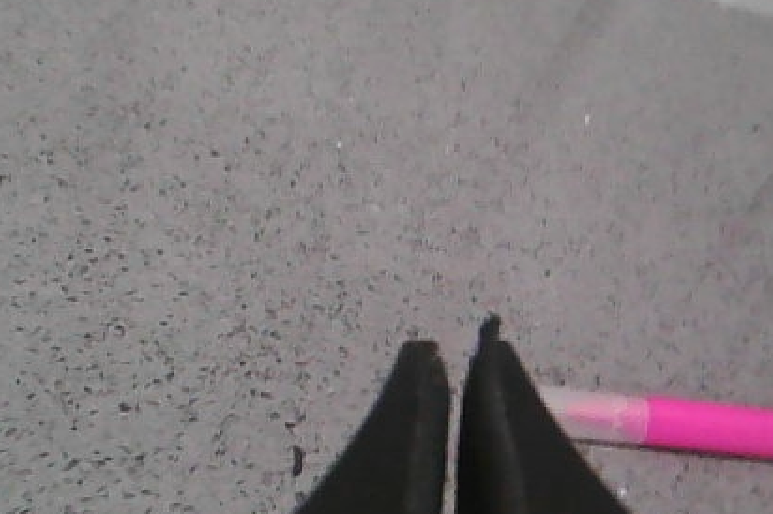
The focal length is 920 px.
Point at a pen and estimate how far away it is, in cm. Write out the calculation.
Position in the image: (650, 421)
Opposite edges: (719, 453), (725, 404)
Span in pixels = sqrt((725 - 719)**2 + (453 - 404)**2) = 49 px
True span ~ 1.5 cm
Distance = focal length * true span / span in pixels = 920 * 1.5 / 49 = 28.2 cm
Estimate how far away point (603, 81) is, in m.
0.497
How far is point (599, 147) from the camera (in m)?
0.439
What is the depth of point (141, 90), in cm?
37.0
